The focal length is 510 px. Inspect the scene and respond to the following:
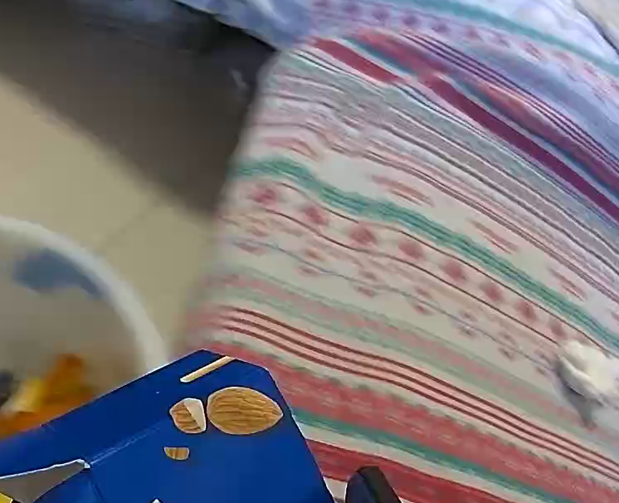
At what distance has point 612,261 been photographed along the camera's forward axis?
367 millimetres

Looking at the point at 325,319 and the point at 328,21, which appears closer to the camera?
the point at 325,319

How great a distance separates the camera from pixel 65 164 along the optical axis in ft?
1.971

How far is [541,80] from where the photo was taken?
36.6 centimetres

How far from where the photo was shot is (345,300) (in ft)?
0.769

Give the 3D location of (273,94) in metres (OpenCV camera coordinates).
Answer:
(-0.021, -0.105, 0.329)

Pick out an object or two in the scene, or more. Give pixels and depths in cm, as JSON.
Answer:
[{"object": "bed", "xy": [475, 248], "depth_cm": 29.1}]

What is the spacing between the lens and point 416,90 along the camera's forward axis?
1.211ft

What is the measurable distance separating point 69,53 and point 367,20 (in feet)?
1.798

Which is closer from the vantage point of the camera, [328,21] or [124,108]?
[328,21]

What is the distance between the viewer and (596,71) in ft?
1.225

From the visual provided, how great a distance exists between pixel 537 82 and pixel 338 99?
0.172 m

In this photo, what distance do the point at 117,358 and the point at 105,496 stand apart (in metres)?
0.135

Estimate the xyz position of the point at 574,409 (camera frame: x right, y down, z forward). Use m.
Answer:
(0.155, 0.080, 0.253)

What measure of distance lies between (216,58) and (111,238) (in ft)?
1.468

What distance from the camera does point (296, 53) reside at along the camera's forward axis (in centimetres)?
36.2

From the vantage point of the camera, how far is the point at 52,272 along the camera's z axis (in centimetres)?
21.0

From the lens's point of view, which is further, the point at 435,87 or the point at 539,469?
the point at 435,87
